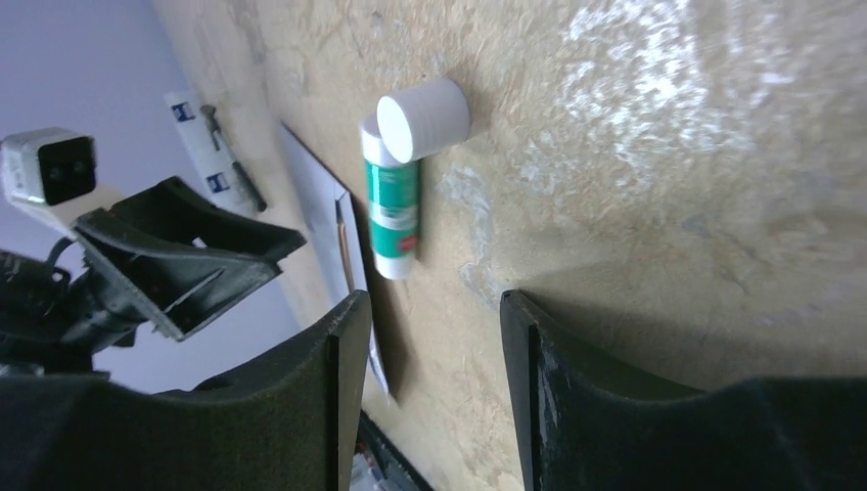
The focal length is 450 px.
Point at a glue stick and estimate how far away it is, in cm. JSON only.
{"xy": [393, 176], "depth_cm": 16.0}
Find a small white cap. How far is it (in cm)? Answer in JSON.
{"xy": [422, 113], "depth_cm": 12.1}
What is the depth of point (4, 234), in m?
0.69
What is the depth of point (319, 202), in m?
0.30
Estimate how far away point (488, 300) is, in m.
0.17
